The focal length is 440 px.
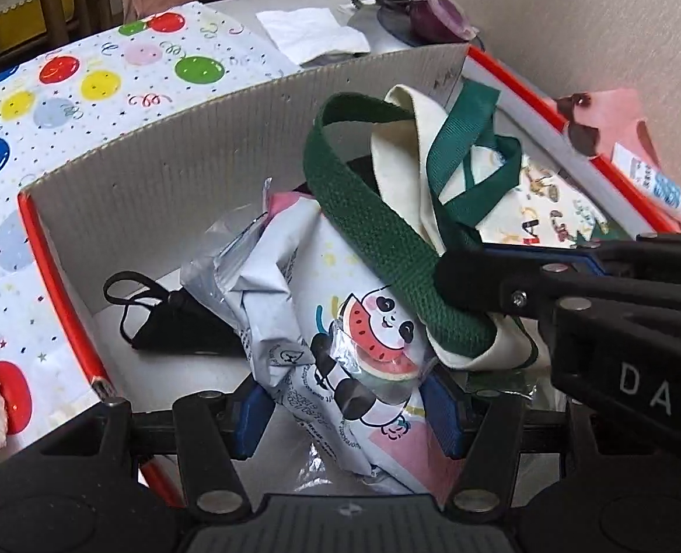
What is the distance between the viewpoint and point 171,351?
0.678ft

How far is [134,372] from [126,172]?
0.329 feet

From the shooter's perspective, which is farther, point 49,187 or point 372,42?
point 372,42

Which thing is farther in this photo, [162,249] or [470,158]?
[162,249]

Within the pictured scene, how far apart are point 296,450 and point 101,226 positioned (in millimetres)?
137

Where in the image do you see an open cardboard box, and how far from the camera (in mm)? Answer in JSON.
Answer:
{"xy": [213, 155], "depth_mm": 188}

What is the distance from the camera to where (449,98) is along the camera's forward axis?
0.921ft

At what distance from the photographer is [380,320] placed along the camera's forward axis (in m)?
0.139

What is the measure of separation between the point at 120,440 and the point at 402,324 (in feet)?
0.303

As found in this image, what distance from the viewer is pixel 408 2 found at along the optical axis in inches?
14.34

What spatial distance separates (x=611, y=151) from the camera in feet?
1.268

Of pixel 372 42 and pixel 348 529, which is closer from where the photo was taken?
pixel 348 529

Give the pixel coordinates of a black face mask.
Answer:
(167, 318)

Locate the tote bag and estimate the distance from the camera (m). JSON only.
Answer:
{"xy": [540, 207], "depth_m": 0.187}

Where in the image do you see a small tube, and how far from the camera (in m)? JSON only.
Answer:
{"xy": [657, 184], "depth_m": 0.364}

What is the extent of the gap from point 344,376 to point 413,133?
0.100 m

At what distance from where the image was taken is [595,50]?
406mm

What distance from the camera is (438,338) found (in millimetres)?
135

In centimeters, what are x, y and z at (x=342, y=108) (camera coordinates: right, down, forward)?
(0.1, -6.4, 15.8)

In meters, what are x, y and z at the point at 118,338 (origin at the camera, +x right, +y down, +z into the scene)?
(-0.115, 0.033, 0.204)

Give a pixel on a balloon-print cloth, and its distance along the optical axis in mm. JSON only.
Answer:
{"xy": [32, 108], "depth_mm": 279}

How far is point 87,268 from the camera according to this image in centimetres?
17.7
